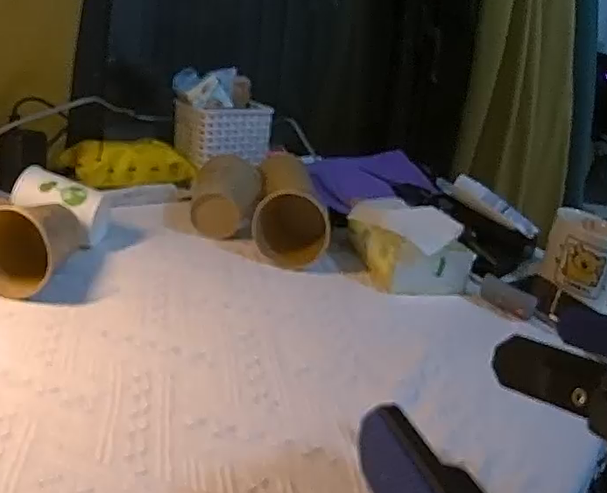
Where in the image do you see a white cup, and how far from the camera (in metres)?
[71,198], 0.450 metres

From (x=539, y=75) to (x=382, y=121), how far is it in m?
0.41

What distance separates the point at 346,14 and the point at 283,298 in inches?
37.31

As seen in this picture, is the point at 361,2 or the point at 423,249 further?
the point at 361,2

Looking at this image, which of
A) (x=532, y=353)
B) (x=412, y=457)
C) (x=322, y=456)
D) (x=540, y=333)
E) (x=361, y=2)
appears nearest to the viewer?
(x=412, y=457)

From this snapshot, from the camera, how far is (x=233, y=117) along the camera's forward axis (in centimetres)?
62.4

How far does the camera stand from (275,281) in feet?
1.58

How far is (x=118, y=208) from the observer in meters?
0.58

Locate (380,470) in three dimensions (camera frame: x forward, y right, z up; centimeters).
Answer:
(10.9, 1.9, -4.7)

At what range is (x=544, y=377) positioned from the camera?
0.17 metres

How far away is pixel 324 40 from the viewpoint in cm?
110.7

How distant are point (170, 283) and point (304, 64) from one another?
0.76 meters

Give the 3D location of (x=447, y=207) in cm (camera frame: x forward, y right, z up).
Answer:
(67.8, 18.8, 5.0)

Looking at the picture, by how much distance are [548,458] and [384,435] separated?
0.893ft

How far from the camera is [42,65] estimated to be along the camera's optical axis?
1.681 feet

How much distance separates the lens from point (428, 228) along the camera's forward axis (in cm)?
49.4

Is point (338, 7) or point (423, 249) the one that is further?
point (338, 7)

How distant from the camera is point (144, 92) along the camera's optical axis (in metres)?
0.70
